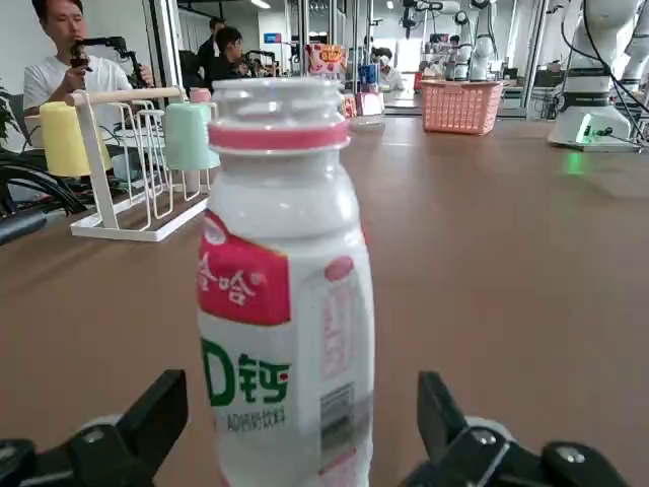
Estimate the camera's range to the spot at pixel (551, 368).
~11.3 in
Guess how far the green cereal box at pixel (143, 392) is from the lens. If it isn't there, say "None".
None
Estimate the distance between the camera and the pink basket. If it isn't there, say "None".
~53.6 in
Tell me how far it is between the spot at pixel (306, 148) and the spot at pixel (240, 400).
~3.1 in
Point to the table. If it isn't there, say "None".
(488, 284)
